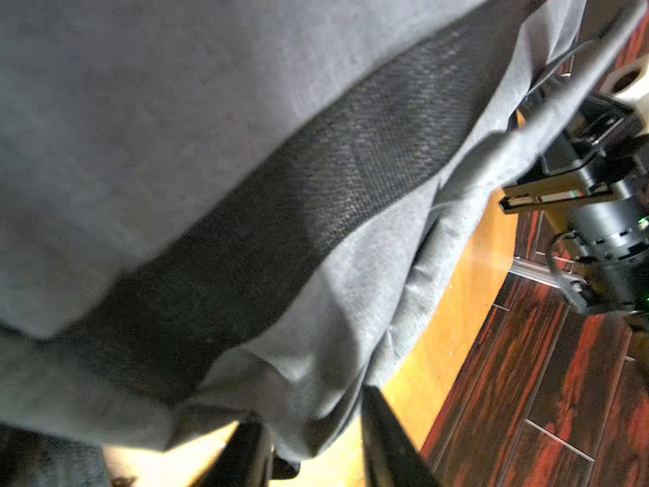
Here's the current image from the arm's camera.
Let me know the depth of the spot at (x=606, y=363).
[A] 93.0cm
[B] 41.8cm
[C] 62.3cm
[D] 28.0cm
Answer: C
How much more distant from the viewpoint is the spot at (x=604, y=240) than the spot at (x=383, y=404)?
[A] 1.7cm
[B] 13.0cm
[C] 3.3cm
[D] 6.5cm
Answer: B
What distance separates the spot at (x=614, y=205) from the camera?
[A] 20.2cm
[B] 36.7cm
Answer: A
